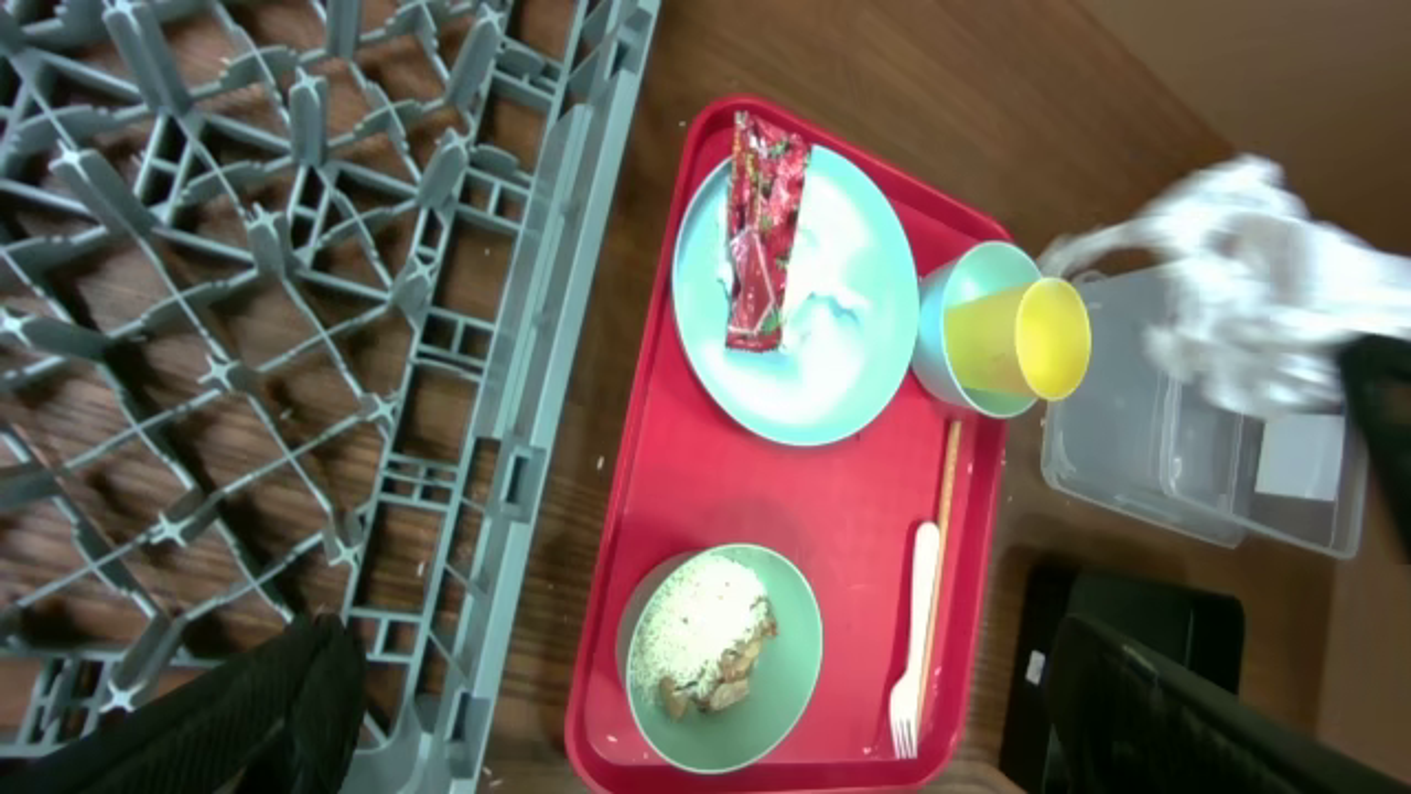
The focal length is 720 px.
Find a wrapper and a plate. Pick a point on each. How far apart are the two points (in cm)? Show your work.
Wrapper: at (763, 232), depth ~ 41.4 cm
Plate: at (849, 362), depth ~ 47.5 cm
Offset in the image plane ~ 9.5 cm
Depth offset = 47.5 - 41.4 = 6.1 cm
Total distance = sqrt(offset in the image plane**2 + depth offset**2) = sqrt(9.5**2 + 6.1**2) = 11.3 cm
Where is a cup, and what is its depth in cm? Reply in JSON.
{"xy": [1037, 338], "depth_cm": 43.9}
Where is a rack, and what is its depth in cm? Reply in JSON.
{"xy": [263, 331], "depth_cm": 31.8}
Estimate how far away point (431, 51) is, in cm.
34.4
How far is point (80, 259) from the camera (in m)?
0.286
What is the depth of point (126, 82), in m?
0.286
